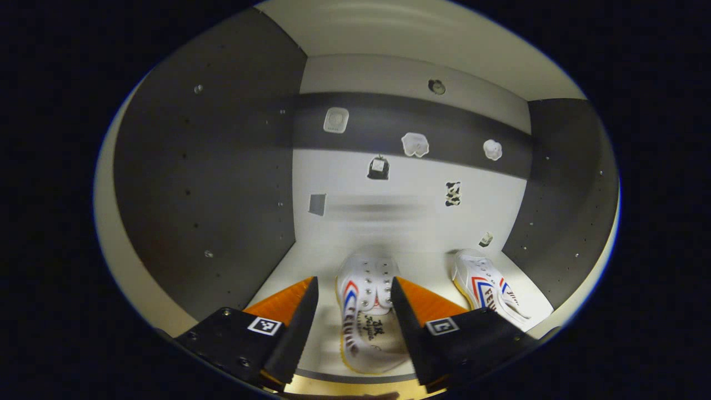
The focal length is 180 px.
How far into the scene is the spot at pixel 324,335, counting from the camera? [millimeters] No need to be exact. Tell me briefly. Answer: Approximately 141 mm.
How far into the scene is the spot at pixel 464,263, counting from the camera? [millimeters] No need to be exact. Tell me briefly. Answer: Approximately 233 mm.
How far into the scene is the spot at pixel 451,298, counting from the camera? [millimeters] No need to be exact. Tell me briefly. Answer: Approximately 205 mm.
How far into the scene is the spot at pixel 253,128, counting from the camera? [millimeters] No need to be exact. Tell me briefly. Answer: Approximately 154 mm.
How far into the scene is the spot at pixel 272,229, counting from the camera? [millimeters] No need to be exact. Tell me briefly. Answer: Approximately 240 mm.
How far into the scene is the spot at pixel 344,165, counting from the camera? [millimeters] No need to be exact. Tell me briefly. Answer: Approximately 291 mm.
Guess how far the spot at pixel 492,171 is from the lens. [millimeters] No need to be exact. Tell me briefly. Answer: 267 mm or so.
Any idea how far the spot at pixel 324,335 is from the spot at pixel 272,229? [millimeters] No need to be exact. Answer in a sentence. Answer: That's roughly 179 mm.
